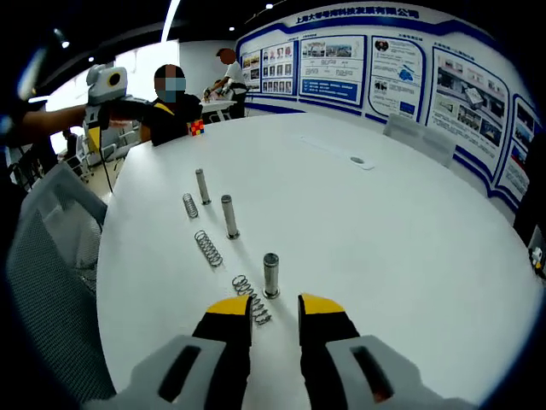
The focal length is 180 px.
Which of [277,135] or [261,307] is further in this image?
[277,135]

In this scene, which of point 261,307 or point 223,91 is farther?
point 223,91

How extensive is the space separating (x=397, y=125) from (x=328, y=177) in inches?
31.00

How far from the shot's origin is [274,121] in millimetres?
768

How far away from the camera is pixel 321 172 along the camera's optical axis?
1.199 ft

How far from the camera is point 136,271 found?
0.162 m

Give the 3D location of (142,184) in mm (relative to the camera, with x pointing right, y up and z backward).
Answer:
(-302, 62, -324)

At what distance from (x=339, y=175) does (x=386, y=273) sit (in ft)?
0.772

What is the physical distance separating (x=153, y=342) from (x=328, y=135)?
73.1cm

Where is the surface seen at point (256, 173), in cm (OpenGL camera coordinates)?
(-3.9, 7.4, -34.7)

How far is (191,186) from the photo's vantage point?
31.0cm

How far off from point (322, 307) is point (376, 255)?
0.149 meters

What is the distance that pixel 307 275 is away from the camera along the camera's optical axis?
17.9cm

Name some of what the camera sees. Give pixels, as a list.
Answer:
- mesh chair (51, 257)

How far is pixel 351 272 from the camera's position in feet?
0.592

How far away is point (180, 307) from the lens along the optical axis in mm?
139

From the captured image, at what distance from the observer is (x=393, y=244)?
21.0 cm

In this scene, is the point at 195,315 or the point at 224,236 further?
the point at 224,236
